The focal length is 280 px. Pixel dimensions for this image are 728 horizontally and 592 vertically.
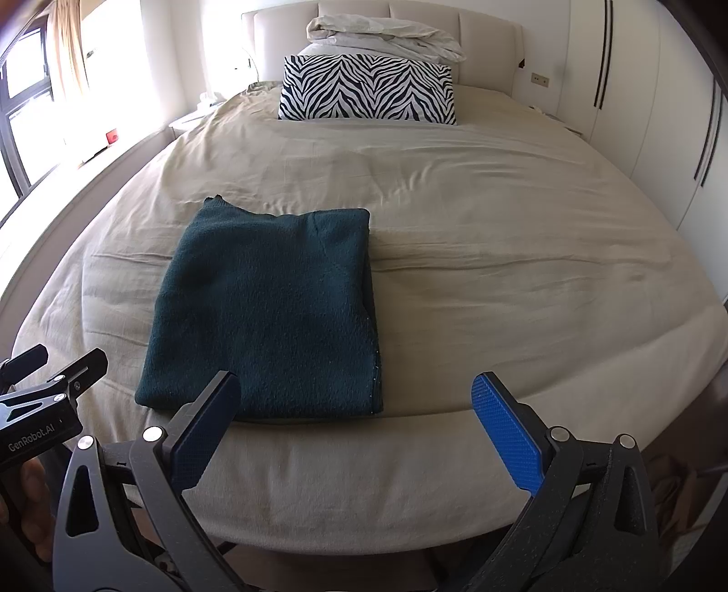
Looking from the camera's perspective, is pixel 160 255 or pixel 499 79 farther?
pixel 499 79

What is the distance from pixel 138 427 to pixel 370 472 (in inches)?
8.38

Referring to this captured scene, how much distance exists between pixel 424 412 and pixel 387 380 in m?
0.045

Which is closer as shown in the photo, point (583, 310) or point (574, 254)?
point (583, 310)

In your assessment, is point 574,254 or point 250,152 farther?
point 250,152

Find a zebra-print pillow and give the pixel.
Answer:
(368, 89)

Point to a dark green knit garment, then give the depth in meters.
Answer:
(268, 314), 0.247 meters

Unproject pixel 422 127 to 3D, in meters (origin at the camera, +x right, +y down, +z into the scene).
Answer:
(0.220, -0.564, 0.816)

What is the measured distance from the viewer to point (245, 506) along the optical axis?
154 millimetres

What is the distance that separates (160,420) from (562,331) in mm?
449

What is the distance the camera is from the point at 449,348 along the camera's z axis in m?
0.268

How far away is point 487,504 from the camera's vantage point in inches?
6.29

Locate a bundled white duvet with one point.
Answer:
[386, 36]

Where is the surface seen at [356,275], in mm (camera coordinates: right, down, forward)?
(-1, -19, 281)

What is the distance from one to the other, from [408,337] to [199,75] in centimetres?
278.0

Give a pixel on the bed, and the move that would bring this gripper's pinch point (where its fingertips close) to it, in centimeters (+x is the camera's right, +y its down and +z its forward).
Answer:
(500,255), offset (21.5, -9.6, 25.5)

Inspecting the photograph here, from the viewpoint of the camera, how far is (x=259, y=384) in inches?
8.11

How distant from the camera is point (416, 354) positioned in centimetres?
26.3

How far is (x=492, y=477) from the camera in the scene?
0.580ft

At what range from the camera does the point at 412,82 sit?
0.830 meters

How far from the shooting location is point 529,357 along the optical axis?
25.9 cm
